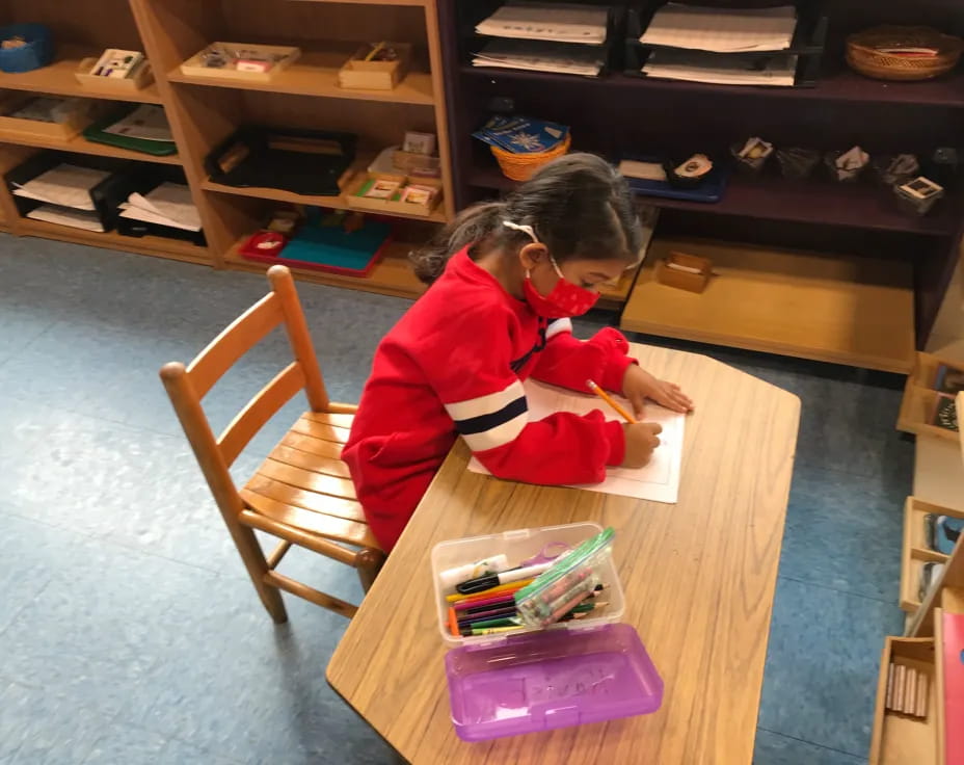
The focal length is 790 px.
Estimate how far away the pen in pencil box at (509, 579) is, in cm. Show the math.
Edges: (455, 591), (554, 563)
Physical span ~ 12.3 cm
Span in the image = sqrt((554 - 455)**2 + (591 - 563)**2) = 103 px
Depth = focal length * physical span / span in the image = 790 * 12.3 / 103 = 94.3 cm
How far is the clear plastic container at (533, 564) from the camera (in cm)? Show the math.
Edges: (434, 598), (616, 568)
Physical span ~ 23.8 cm
Span in the image = sqrt((616 - 434)**2 + (598 - 568)**2) = 184 px
Depth = focal length * physical span / span in the image = 790 * 23.8 / 184 = 102.2 cm
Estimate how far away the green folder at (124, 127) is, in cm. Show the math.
Edges: (84, 130), (177, 151)
Physical span ~ 32.0 cm
Span in the image = sqrt((177 - 84)**2 + (151 - 130)**2) = 95 px
Depth = focal length * physical span / span in the image = 790 * 32.0 / 95 = 266.1 cm
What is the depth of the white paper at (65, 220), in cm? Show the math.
Edges: (27, 213), (103, 226)
Physical span ~ 28.6 cm
Span in the image = sqrt((103 - 27)**2 + (226 - 213)**2) = 77 px
Depth = focal length * physical span / span in the image = 790 * 28.6 / 77 = 293.4 cm
